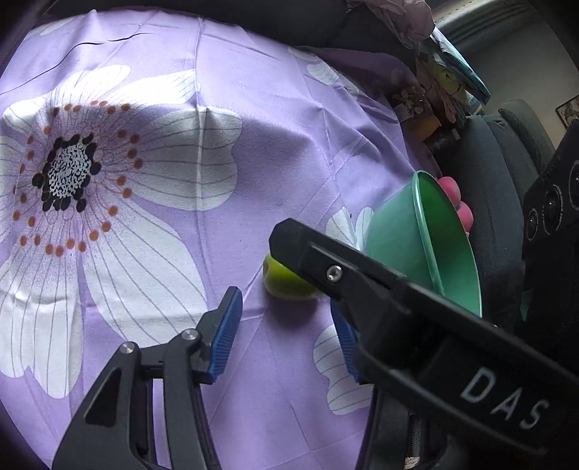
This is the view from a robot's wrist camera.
Input: Need depth of the point at (412, 118) from the camera. (in m) Answer in JSON.
Output: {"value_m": 0.456}
Input: what's the gap in depth from the point at (225, 341) to the point at (215, 219)
(in m) Answer in JSON.
Output: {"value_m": 0.053}
Input: In terms of distance from the camera, does the point at (113, 340) exceed the point at (180, 77)? Answer in JSON.
Output: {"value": false}
Input: is the point at (120, 252) behind the point at (354, 157) depth-wise
Answer in JSON.
Output: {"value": false}
Input: I need the actual distance from the point at (412, 118) to the point at (354, 157), not the on-screen one. (in m) Answer in JSON.
Output: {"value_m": 0.371}
Input: How far apart, point to point, are the point at (113, 340) and the point at (120, 252)? (in m) Answer in JSON.
Output: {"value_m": 0.049}
